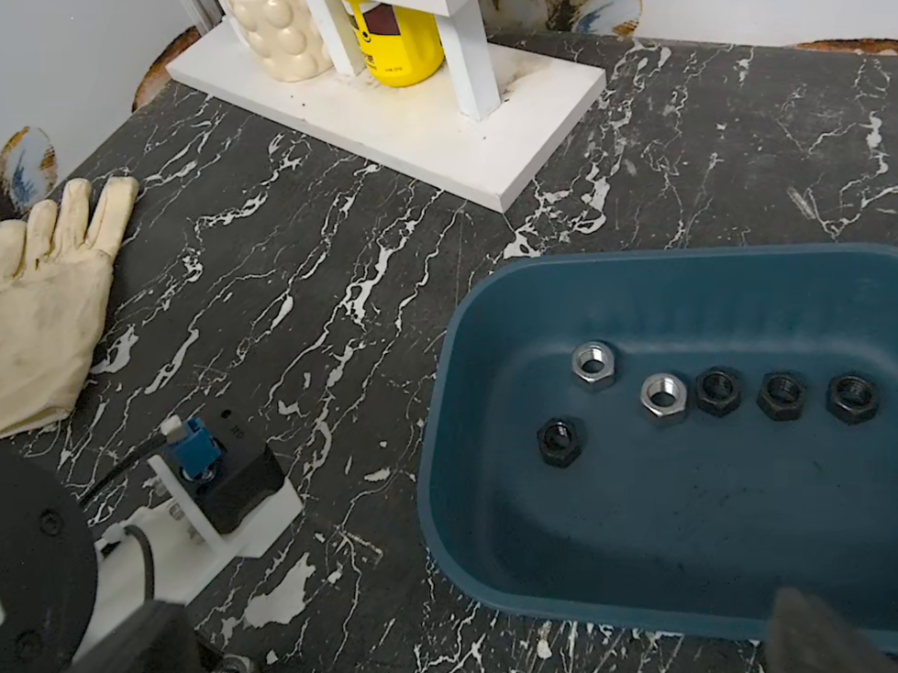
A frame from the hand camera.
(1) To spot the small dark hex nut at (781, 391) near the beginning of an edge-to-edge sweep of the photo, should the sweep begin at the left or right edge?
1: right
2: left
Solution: 1
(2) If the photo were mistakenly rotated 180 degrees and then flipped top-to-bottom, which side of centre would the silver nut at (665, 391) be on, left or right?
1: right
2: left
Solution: 2
